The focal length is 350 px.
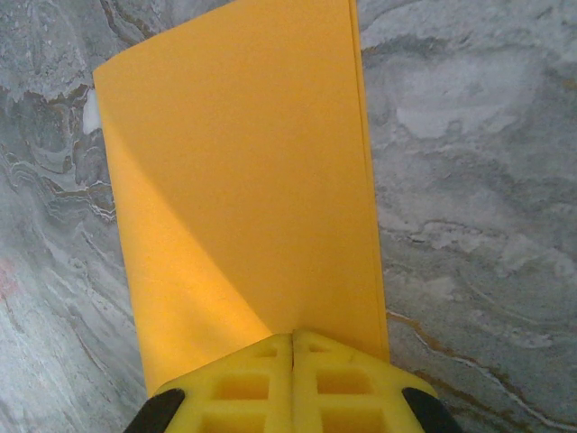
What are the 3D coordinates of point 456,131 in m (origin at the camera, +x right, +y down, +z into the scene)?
(0.032, -0.016, 0.067)

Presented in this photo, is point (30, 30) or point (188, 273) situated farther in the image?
point (30, 30)

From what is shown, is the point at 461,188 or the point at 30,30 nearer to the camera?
the point at 461,188

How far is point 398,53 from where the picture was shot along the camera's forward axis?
71mm

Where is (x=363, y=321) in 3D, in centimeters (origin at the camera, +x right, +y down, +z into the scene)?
(1.7, 2.5, 8.3)

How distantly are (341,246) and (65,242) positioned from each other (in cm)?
14.8

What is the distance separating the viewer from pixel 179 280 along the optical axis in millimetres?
117

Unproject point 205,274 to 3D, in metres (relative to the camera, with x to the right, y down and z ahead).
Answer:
(-0.026, 0.018, 0.110)

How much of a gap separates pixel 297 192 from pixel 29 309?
0.680ft

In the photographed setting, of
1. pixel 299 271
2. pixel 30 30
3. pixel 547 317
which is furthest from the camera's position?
pixel 30 30

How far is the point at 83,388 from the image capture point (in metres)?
0.178

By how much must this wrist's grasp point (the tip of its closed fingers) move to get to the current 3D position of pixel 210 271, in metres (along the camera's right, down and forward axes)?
(-0.025, -0.019, 0.015)

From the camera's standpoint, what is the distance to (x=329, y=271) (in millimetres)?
86

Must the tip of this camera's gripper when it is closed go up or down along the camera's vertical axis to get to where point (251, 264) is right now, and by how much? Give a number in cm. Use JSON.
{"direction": "up", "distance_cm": 2.2}

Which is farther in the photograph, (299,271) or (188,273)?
(188,273)

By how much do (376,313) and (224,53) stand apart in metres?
0.078

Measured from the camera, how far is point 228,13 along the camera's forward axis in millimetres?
93

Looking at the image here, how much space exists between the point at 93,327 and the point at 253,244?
0.114 metres

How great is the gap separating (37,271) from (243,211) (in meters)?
0.163

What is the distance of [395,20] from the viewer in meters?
0.071

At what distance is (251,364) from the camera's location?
0.073 metres

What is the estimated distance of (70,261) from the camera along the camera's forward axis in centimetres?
16.8

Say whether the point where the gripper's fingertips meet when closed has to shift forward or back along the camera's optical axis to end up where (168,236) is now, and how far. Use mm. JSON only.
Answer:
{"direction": "forward", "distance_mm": 24}

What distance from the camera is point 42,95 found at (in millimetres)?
164

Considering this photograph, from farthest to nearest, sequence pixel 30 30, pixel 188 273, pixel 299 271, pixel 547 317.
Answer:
1. pixel 30 30
2. pixel 188 273
3. pixel 299 271
4. pixel 547 317

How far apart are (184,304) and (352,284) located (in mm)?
62

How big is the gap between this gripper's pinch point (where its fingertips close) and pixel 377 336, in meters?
0.024
